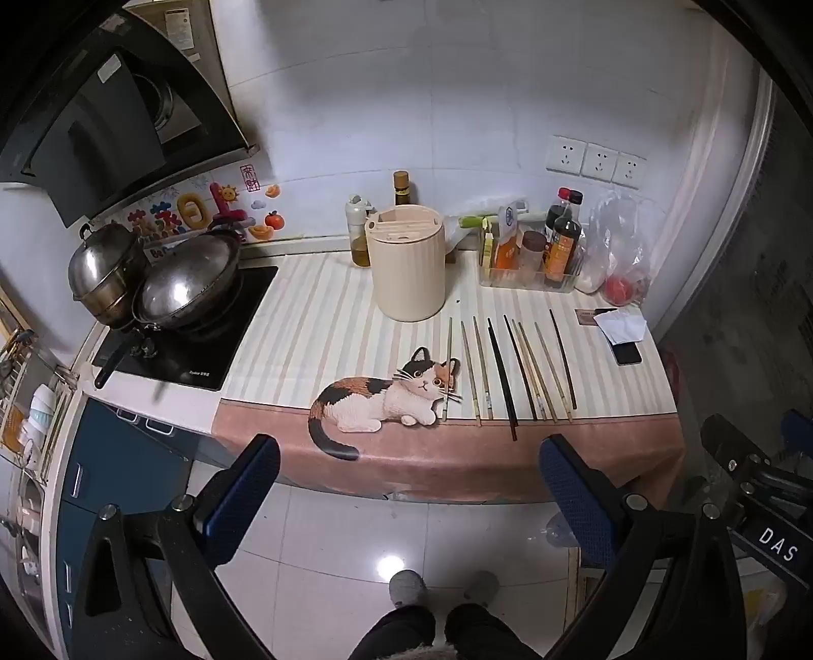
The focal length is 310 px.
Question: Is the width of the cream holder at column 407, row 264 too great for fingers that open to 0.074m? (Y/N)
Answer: Y

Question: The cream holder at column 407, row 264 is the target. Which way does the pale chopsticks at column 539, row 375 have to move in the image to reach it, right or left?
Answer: left

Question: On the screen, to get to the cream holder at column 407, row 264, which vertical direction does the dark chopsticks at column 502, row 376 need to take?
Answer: up

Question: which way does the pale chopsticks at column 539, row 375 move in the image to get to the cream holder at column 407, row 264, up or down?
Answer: up

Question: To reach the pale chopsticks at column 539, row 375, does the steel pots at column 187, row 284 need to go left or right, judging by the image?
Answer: right

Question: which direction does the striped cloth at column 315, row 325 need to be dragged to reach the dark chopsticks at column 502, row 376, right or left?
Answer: right

